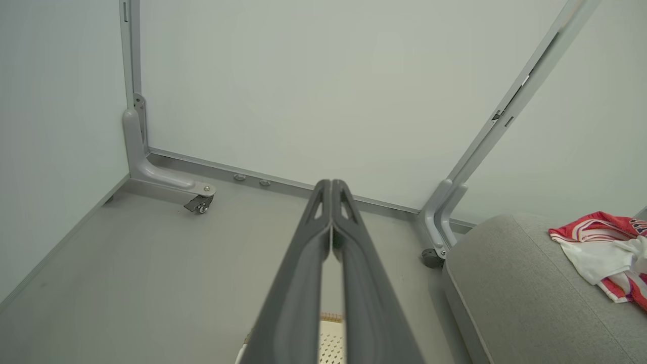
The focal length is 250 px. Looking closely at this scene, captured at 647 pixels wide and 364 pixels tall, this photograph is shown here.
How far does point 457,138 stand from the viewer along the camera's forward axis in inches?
28.96

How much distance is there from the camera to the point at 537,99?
67.7 centimetres

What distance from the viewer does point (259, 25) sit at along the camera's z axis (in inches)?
21.23

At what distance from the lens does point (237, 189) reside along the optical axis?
0.790 m

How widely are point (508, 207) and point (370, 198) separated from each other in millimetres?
528

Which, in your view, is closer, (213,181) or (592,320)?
(592,320)

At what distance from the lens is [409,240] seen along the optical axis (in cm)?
86.1

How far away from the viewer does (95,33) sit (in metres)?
0.377

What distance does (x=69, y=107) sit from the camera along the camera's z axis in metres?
0.370

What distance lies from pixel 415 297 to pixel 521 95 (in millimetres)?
632

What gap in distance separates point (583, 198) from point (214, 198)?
1.314 m

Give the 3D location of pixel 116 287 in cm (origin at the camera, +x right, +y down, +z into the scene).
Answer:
(-40.4, 22.0, 46.7)

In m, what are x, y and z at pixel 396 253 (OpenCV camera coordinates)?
(0.231, 0.248, 0.789)

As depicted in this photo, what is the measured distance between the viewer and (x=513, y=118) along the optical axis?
2.319 feet

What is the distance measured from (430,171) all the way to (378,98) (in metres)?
0.310

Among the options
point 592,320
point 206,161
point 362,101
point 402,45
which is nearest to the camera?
point 592,320

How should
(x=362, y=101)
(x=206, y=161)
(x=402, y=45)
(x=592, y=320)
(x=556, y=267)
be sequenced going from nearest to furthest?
(x=592, y=320)
(x=556, y=267)
(x=402, y=45)
(x=362, y=101)
(x=206, y=161)

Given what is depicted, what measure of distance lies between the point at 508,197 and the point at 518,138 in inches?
9.74

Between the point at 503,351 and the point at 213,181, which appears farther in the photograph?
the point at 213,181

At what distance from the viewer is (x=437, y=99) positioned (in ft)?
2.182

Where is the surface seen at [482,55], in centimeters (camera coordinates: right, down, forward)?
(39.3, -29.8, 60.3)

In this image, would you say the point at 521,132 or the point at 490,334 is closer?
the point at 490,334

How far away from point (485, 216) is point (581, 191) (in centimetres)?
35.9
